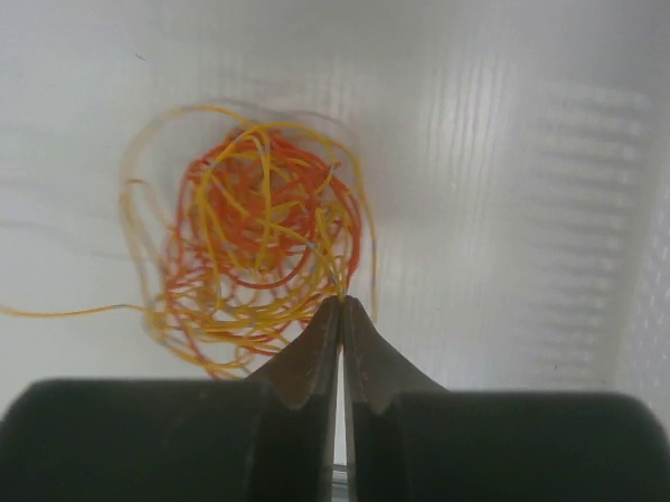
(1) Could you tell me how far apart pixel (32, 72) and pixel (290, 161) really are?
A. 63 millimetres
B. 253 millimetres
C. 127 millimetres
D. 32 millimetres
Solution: C
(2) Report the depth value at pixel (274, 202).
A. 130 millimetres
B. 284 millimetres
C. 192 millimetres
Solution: C
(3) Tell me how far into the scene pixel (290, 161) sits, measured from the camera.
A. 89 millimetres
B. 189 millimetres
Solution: B
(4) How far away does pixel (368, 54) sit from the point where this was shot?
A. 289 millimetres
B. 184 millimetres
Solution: B
